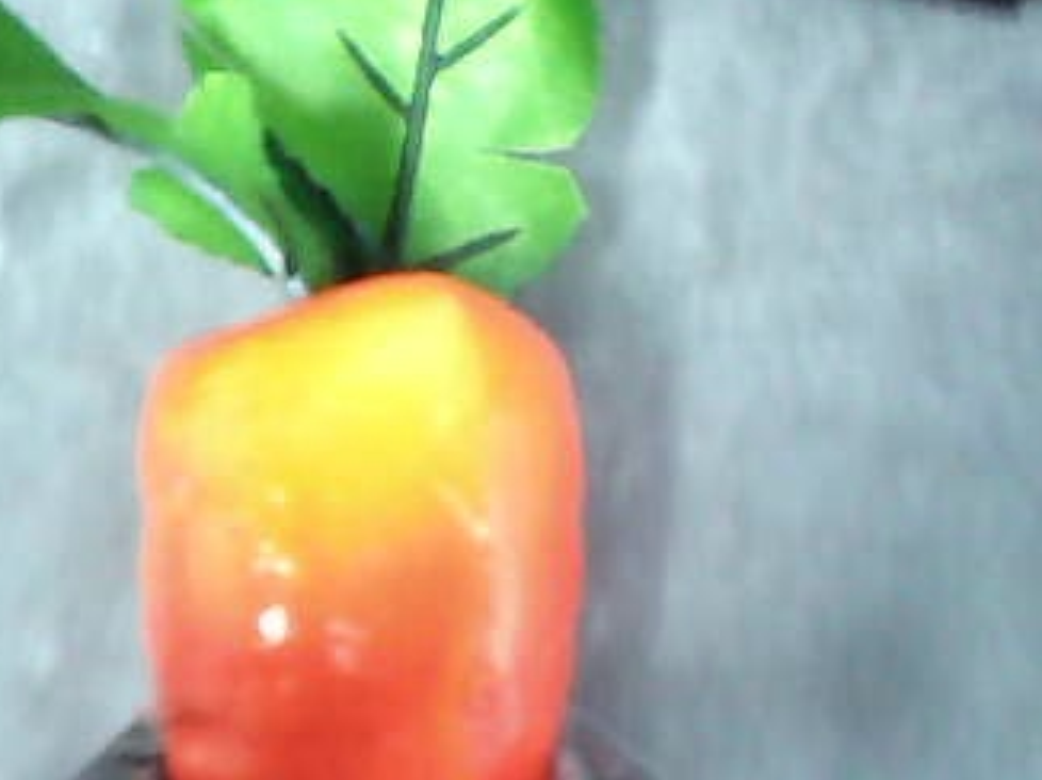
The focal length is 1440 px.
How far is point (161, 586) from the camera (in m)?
0.12
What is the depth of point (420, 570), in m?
0.11
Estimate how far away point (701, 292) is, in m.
0.15
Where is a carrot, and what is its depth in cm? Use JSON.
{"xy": [359, 458], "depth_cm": 11.2}
